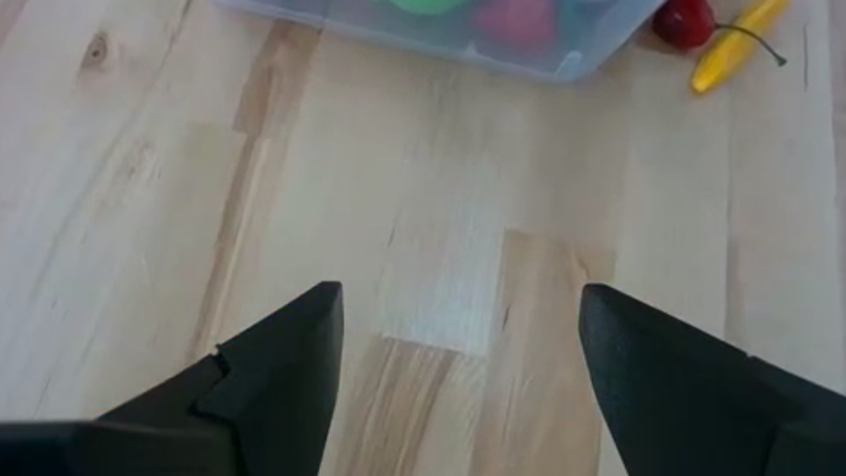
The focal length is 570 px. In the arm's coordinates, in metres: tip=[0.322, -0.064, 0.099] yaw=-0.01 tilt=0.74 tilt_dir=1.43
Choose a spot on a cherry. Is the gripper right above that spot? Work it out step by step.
Cherry: pixel (685, 16)
Going straight down, the gripper lands at: (410, 365)
Offset right in the image: about 0.113 m
Offset up in the image: about 0.139 m
Image right, in the arm's axes = (cos(yaw), sin(yaw)) = (cos(-0.01), sin(-0.01)) = (1.000, -0.010)
Image up, in the arm's axes = (-sin(yaw), cos(yaw)) = (0.010, 1.000)
Move = offset right * image right + offset up * image up = 0.113 * (1.000, -0.010) + 0.139 * (0.010, 1.000) = (0.114, 0.138) m
Target = tip + move = (0.322, -0.064) + (0.114, 0.138) = (0.436, 0.074) m
Distance to move = sqrt(0.114^2 + 0.138^2) = 0.179 m
Lined up (within 0.02 m)? 0.179 >= 0.02, so no
